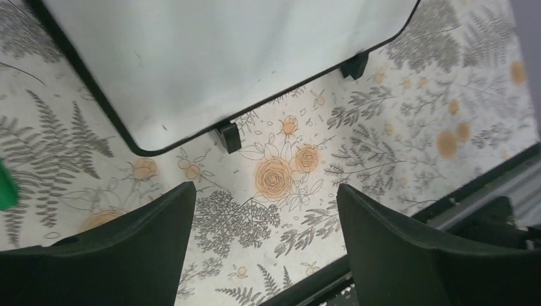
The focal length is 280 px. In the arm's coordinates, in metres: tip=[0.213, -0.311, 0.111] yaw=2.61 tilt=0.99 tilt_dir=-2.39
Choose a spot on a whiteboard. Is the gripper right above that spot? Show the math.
Whiteboard: at (186, 60)
Where the gripper would land: (221, 182)
Error right in the image ≈ -0.042 m
Error up in the image ≈ 0.073 m
Image right, in the arm's axes = (cos(yaw), sin(yaw)) = (cos(2.61), sin(2.61)) = (-0.862, 0.507)
Image up, in the arm's axes = (-sin(yaw), cos(yaw)) = (-0.507, -0.862)
Move = error right * image right + error up * image up = -0.042 * (-0.862, 0.507) + 0.073 * (-0.507, -0.862) = (-0.001, -0.084) m
New position = tip + move = (0.213, -0.311) + (-0.001, -0.084) = (0.212, -0.395) m
Distance to move = sqrt((-0.001)^2 + (-0.084)^2) = 0.084 m
Lined up (within 0.02 m)? 0.084 >= 0.02, so no
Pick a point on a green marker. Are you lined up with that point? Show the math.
Green marker: at (8, 186)
Where the gripper would land: (221, 182)
Error right in the image ≈ -0.147 m
Error up in the image ≈ -0.002 m
Image right, in the arm's axes = (cos(yaw), sin(yaw)) = (cos(2.61), sin(2.61)) = (-0.862, 0.507)
Image up, in the arm's axes = (-sin(yaw), cos(yaw)) = (-0.507, -0.862)
Move = error right * image right + error up * image up = -0.147 * (-0.862, 0.507) + (-0.002) * (-0.507, -0.862) = (0.128, -0.073) m
New position = tip + move = (0.213, -0.311) + (0.128, -0.073) = (0.341, -0.384) m
Distance to move = sqrt(0.128^2 + (-0.073)^2) = 0.147 m
Lined up (within 0.02 m)? 0.147 >= 0.02, so no
